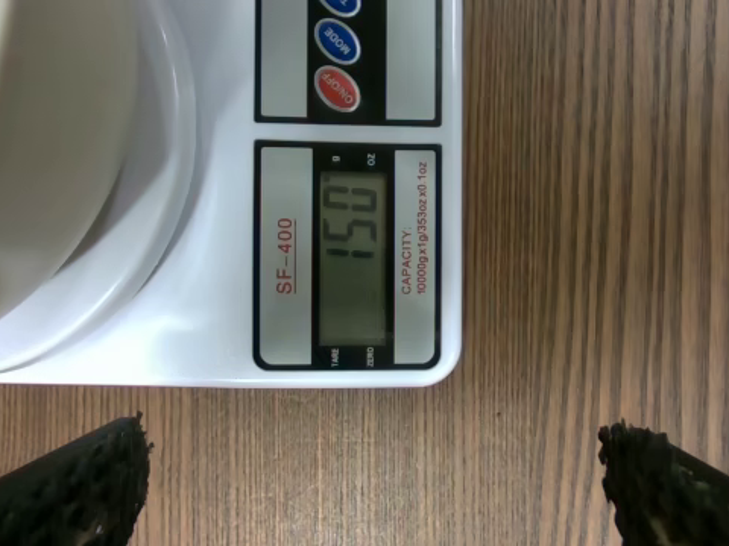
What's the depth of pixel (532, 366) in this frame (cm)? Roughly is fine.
16 cm

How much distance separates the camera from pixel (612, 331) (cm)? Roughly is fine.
16 cm

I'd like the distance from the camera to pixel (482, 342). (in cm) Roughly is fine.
16 cm

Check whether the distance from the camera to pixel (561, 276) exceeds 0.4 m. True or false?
false

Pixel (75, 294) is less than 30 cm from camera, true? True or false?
true

